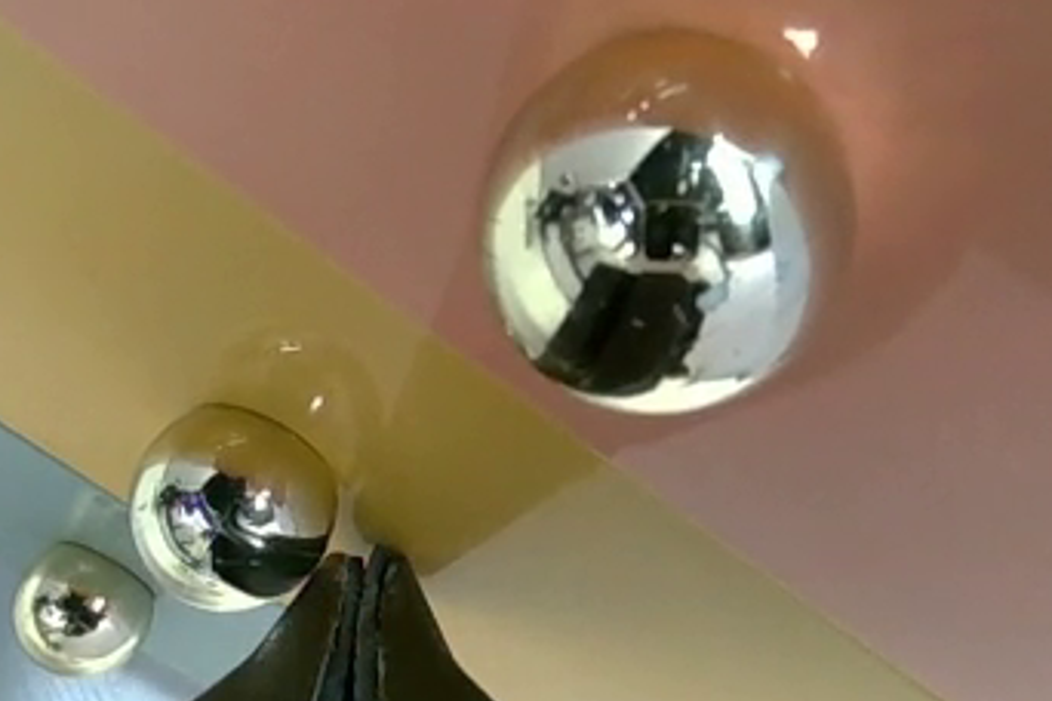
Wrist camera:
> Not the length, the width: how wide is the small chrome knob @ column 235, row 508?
2.2 cm.
